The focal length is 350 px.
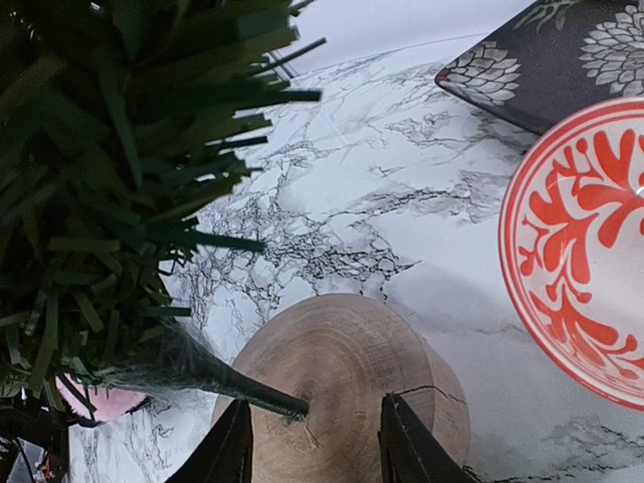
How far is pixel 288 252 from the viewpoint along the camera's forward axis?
0.923 feet

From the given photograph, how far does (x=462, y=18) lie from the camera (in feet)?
1.08

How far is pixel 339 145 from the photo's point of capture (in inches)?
13.33

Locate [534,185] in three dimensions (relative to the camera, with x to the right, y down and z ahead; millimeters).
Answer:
(82, -20, 110)

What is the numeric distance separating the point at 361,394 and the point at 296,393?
2.9cm

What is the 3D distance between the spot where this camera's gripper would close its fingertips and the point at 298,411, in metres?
0.03

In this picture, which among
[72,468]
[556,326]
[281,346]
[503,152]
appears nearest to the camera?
[556,326]

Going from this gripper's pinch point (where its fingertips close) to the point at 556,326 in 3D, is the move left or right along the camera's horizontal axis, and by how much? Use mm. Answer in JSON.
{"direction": "right", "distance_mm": 76}

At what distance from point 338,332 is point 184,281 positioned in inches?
11.50

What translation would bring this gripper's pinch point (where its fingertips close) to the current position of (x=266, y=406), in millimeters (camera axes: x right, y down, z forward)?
(-17, 4, 13)

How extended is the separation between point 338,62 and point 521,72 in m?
0.41

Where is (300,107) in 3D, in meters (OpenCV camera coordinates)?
(-0.020, -0.195, 0.488)

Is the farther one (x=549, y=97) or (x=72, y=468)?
(x=72, y=468)

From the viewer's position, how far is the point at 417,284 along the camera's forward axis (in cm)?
18.4

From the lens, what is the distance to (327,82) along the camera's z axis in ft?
1.61

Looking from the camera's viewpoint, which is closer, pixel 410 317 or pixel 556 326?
pixel 556 326

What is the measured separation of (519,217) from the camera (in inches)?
4.19

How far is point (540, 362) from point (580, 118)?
0.10m

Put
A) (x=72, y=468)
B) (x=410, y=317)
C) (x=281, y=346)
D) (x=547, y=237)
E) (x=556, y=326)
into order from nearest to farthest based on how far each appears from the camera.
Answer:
(x=556, y=326) → (x=547, y=237) → (x=281, y=346) → (x=410, y=317) → (x=72, y=468)

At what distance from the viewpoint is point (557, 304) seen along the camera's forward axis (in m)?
0.10

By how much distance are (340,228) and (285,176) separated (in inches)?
5.48

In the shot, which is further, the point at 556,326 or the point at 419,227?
the point at 419,227

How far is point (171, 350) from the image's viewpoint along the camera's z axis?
75 mm

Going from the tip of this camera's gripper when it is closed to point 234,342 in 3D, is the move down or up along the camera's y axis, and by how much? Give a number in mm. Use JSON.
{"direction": "down", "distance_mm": 27}

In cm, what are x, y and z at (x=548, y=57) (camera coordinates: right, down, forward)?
(18.3, -14.1, 20.1)

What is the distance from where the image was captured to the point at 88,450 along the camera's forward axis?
301mm

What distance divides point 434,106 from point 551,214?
0.19 meters
